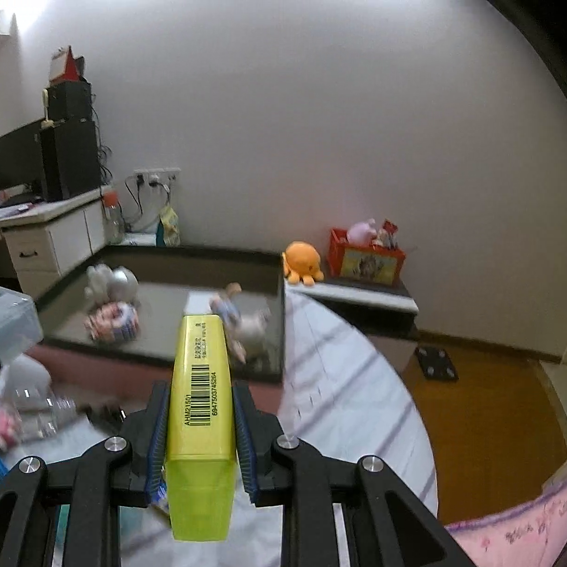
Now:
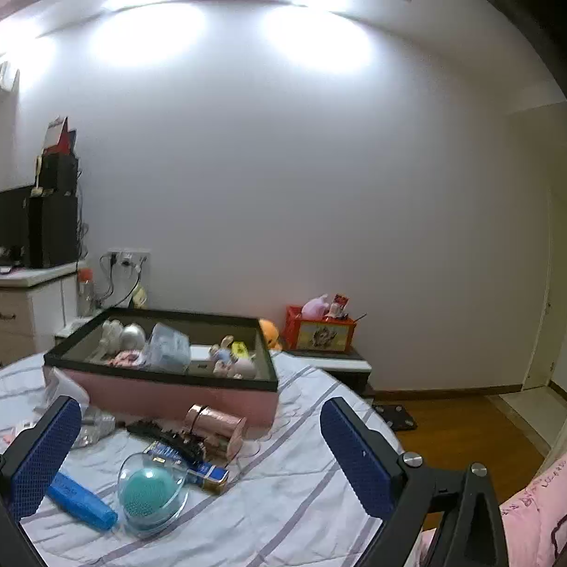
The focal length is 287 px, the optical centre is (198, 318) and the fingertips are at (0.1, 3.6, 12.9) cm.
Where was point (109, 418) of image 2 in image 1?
[68, 404]
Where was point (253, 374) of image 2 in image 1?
[259, 343]
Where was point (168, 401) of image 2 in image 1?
[138, 380]
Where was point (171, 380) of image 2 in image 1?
[139, 361]
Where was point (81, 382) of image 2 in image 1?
[43, 357]
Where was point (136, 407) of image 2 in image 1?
[105, 383]
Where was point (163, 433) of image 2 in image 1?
[123, 433]
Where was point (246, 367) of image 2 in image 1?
[252, 331]
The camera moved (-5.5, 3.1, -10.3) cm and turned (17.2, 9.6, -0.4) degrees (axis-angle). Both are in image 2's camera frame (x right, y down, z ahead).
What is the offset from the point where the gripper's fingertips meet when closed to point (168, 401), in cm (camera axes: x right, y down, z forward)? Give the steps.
Same point in image 1: (138, 380)
Lens distortion: small
With the camera's turn undone = (138, 380) rotated by (-17.2, -9.6, 0.4) degrees = (73, 486)
Parallax in x = 73 - 168 = -95 px
Pixels from centre = 73 - 198 = -125 px
Depth = (focal length · move right - pixels from centre · move ahead) / parallax = (287 · (-5.5) - (-125) · (-10.3)) / (-95) = (-1578.5 - 1287.5) / (-95) = -2866 / (-95) = 30.2 cm
Right of the camera ≈ -3.3 cm
Down from the camera ≈ 9.1 cm
Offset = (right, down, depth) - fingertips = (-3.3, 9.1, 30.2) - (0.1, 3.6, 12.9) = (-3.4, 5.5, 17.3) cm
Between the fingers? no
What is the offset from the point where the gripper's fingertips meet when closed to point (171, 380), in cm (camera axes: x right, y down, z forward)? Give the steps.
Same point in image 1: (139, 361)
Lens distortion: small
With the camera's turn undone = (139, 361) rotated by (-17.2, -9.6, 0.4) degrees = (77, 461)
Parallax in x = 77 - 171 = -94 px
Pixels from centre = 77 - 198 = -121 px
Depth = (focal length · move right - pixels from centre · move ahead) / parallax = (287 · (-5.5) - (-121) · (-10.3)) / (-94) = (-1578.5 - 1246.3) / (-94) = -2824.8 / (-94) = 30.1 cm
Right of the camera ≈ -2.9 cm
Down from the camera ≈ 6.7 cm
Offset = (right, down, depth) - fingertips = (-2.9, 6.7, 30.1) - (0.1, 3.6, 12.9) = (-3.0, 3.1, 17.2) cm
Between the fingers? no
